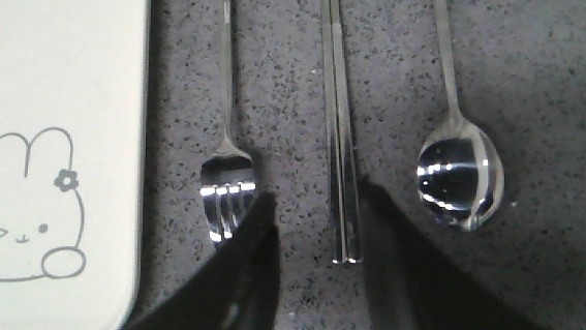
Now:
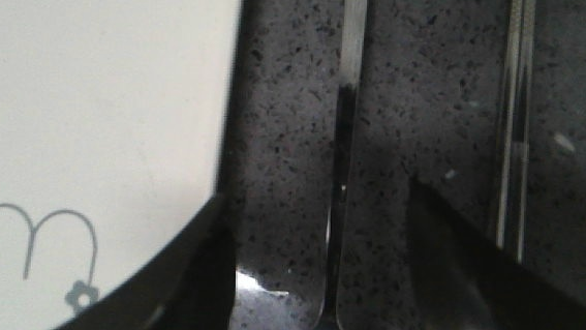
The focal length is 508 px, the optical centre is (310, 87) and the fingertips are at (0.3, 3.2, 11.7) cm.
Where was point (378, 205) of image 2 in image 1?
[256, 82]
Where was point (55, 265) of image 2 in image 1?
[45, 164]
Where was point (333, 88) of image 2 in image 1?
[218, 21]
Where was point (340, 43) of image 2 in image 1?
out of view
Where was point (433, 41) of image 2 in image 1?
out of view
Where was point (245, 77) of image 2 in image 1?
[161, 26]
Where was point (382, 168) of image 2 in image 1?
[256, 60]
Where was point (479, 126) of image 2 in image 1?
[312, 23]
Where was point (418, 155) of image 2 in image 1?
[277, 48]
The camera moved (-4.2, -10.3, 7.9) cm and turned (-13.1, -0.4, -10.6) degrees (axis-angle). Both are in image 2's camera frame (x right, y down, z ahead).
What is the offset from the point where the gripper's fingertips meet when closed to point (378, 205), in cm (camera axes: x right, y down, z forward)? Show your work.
Same point in image 1: (256, 82)
Lens distortion: small
Without the rotation = (256, 82) rotated by (13.1, 0.4, 10.6) degrees = (271, -46)
Parallax in y = -46 - 205 = -251 px
Pixels from centre = -46 - 87 = -133 px
Depth = (focal length * move down - pixels from centre * move ahead) / parallax = (508 * (-10.3) - (-133) * 7.9) / (-251) = (-5232.4 - (-1050.7)) / (-251) = -4181.7 / (-251) = 16.7 cm
Right of the camera = (x - centre x) * depth / focal length = (378 - 310) * 16.7 / 508 = 2.2 cm
Down from the camera = (y - centre y) * depth / focal length = (205 - 87) * 16.7 / 508 = 3.9 cm
Offset = (right, down, depth) - fingertips = (2.2, 3.9, 16.7) - (0.3, 3.2, 11.7) = (1.9, 0.7, 5.0) cm
Is that point where the fingertips would close? no
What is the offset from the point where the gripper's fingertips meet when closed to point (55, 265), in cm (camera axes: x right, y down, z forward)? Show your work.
Same point in image 1: (45, 164)
Lens distortion: small
Without the rotation = (45, 164) rotated by (13.1, 0.4, 10.6) degrees = (50, -2)
Parallax in y = -2 - 265 = -267 px
Pixels from centre = -2 - 87 = -89 px
Depth = (focal length * move down - pixels from centre * move ahead) / parallax = (508 * (-10.3) - (-89) * 7.9) / (-267) = (-5232.4 - (-703.1)) / (-267) = -4529.3 / (-267) = 17.0 cm
Right of the camera = (x - centre x) * depth / focal length = (55 - 310) * 17.0 / 508 = -8.5 cm
Down from the camera = (y - centre y) * depth / focal length = (265 - 87) * 17.0 / 508 = 6.0 cm
Offset = (right, down, depth) - fingertips = (-8.5, 6.0, 17.0) - (0.3, 3.2, 11.7) = (-8.8, 2.8, 5.3) cm
Is that point where the fingertips would close? no
